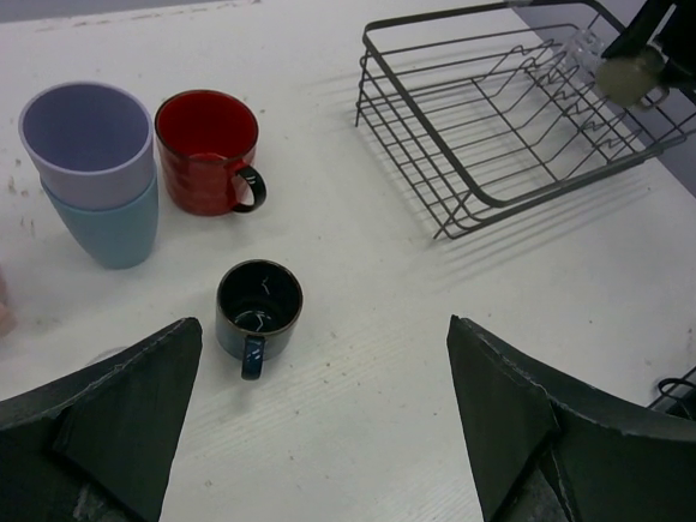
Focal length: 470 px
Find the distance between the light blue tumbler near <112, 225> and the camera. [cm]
33.7 centimetres
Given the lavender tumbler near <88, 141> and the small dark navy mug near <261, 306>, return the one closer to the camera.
the lavender tumbler
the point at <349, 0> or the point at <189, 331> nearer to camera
the point at <189, 331>
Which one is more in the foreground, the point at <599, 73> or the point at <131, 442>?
the point at <131, 442>
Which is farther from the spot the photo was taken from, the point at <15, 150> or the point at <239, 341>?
the point at <15, 150>
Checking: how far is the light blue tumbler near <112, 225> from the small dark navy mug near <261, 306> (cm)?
13.7 centimetres
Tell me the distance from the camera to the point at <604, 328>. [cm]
51.5 centimetres
